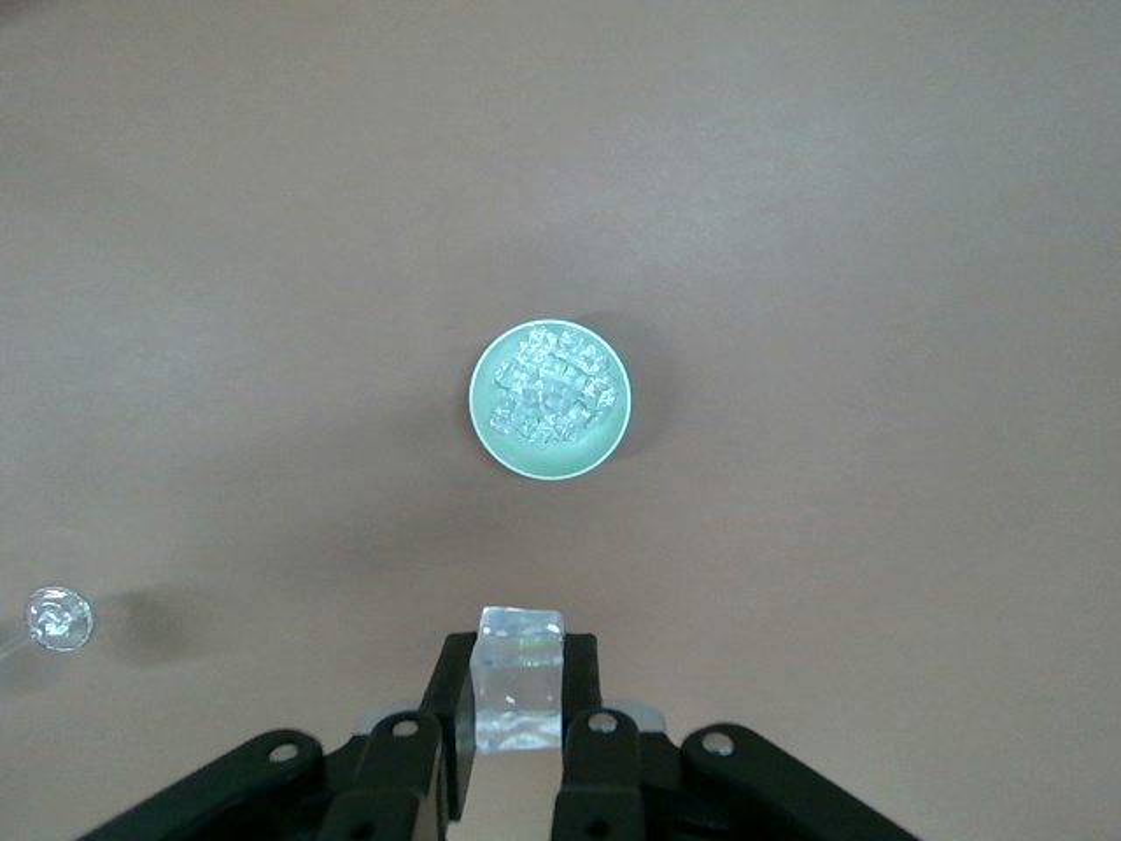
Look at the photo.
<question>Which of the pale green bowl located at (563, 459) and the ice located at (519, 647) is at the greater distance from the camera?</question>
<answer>the pale green bowl</answer>
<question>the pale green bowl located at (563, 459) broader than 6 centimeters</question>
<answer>yes</answer>
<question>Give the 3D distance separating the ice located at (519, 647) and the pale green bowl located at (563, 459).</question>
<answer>~0.452 meters</answer>
